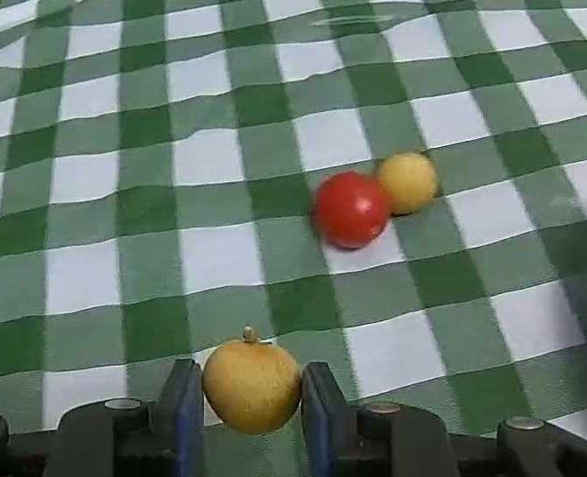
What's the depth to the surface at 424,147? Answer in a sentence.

From the lens, the surface at 424,147 is about 31.7 centimetres away.

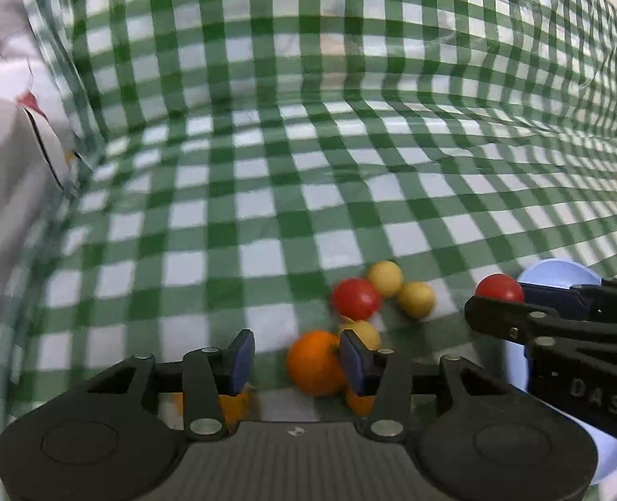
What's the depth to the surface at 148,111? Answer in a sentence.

From the lens, the surface at 148,111 is about 35.2 centimetres away.

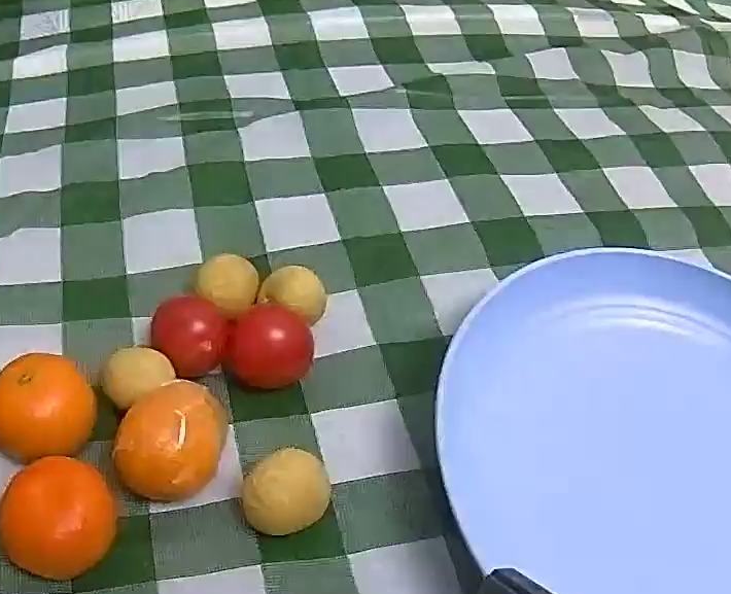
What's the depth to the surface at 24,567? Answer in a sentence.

From the lens, the surface at 24,567 is about 20.8 centimetres away.

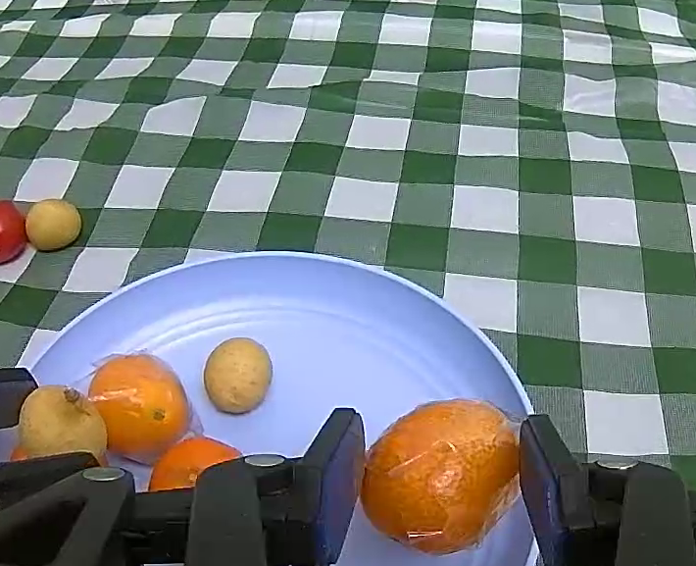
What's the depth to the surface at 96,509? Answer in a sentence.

From the lens, the surface at 96,509 is about 8.4 centimetres away.

